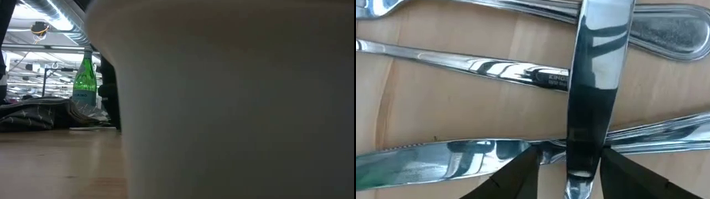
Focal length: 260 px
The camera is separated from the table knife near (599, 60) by 8.9 cm.
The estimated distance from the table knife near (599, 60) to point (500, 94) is 4.1 cm.
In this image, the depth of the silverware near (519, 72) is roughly 10.2 cm.
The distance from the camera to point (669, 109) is 9.8 cm.
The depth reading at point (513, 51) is 10.2 cm.
